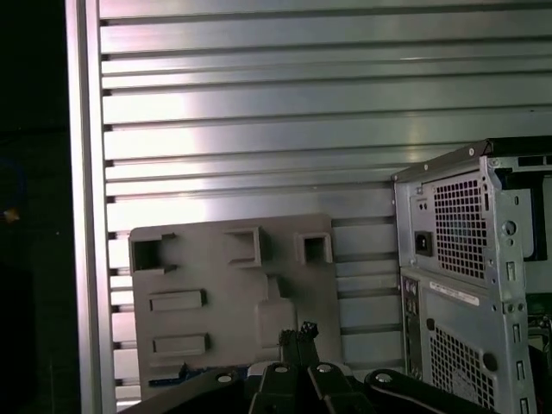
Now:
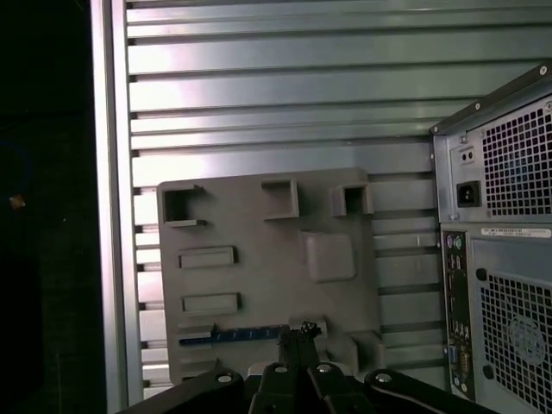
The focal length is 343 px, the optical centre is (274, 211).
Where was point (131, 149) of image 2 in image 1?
[106, 196]
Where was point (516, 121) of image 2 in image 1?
[458, 185]
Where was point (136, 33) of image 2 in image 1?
[111, 84]
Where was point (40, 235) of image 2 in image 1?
[34, 248]
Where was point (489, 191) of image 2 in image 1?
[439, 244]
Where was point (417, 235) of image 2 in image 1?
[380, 277]
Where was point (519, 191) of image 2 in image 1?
[461, 251]
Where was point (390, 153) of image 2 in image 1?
[353, 198]
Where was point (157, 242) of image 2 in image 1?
[131, 285]
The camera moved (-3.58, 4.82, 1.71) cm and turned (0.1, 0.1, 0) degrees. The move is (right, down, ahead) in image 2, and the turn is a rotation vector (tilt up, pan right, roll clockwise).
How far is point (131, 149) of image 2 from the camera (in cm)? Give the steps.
In image 1: (106, 196)
Lens distortion: small
Corrected for the turn = (106, 196) rotated by (-0.1, -0.1, 0) degrees = (105, 197)
Shift in y = 197 - 149 = 48 px
Pixels from centre = 197 - 211 = -14 px
Depth = (focal length * move down - pixels from centre * move ahead) / shift = (343 * 4.82 - (-14) * 1.71) / 48 = (1653.26 - (-23.94)) / 48 = 1677.2 / 48 = 34.9 cm
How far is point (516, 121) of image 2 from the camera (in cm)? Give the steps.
In image 1: (458, 185)
Lens distortion: small
Corrected for the turn = (458, 185) rotated by (-0.1, -0.1, 0) degrees = (457, 186)
Shift in y = 186 - 121 = 65 px
Pixels from centre = 186 - 211 = -25 px
Depth = (focal length * move down - pixels from centre * move ahead) / shift = (343 * 4.82 - (-25) * 1.71) / 65 = (1653.26 - (-42.75)) / 65 = 1696.01 / 65 = 26.1 cm
